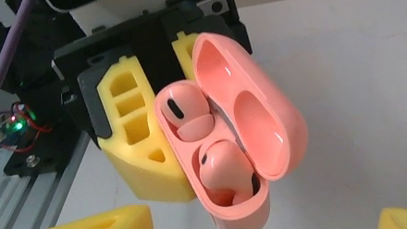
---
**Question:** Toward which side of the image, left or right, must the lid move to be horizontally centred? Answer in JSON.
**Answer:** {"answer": "left"}

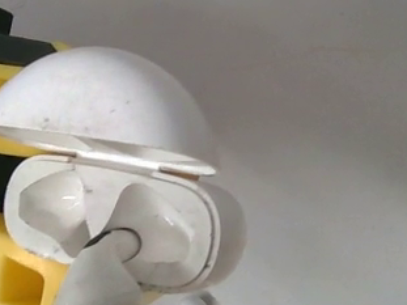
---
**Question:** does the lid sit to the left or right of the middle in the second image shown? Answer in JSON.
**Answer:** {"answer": "left"}

